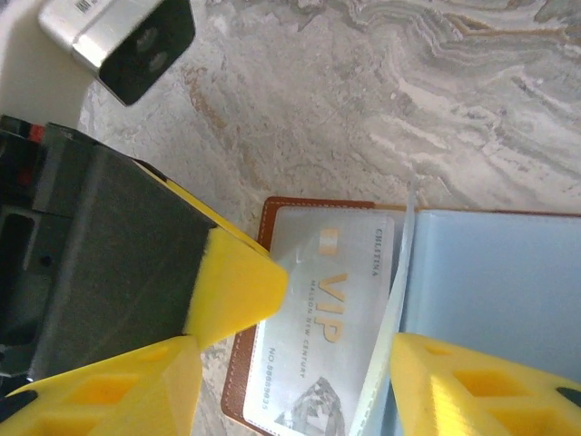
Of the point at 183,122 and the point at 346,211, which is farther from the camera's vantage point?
the point at 183,122

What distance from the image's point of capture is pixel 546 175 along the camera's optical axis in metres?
0.119

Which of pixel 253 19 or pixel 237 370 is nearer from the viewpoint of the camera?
pixel 237 370

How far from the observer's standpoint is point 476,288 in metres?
0.124

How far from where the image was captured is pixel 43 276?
9.3 cm

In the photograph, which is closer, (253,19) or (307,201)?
(307,201)

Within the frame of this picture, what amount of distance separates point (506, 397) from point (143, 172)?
0.091 meters

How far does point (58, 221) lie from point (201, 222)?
0.036 metres

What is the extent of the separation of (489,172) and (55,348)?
14.5 centimetres

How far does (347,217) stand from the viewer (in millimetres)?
156

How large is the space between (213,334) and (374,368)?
6.3 centimetres

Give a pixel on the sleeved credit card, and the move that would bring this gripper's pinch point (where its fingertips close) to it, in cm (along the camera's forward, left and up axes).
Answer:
[331,313], offset (5.6, -1.6, -0.5)

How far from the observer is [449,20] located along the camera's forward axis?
0.485 feet

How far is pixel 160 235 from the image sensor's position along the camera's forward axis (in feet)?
0.297

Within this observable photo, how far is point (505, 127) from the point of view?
0.129 meters

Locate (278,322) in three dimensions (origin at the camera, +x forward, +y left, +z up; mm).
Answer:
(163, 6, -48)

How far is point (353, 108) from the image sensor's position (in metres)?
0.165

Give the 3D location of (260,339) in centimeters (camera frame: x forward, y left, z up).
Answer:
(16.7, 1.4, -5.7)
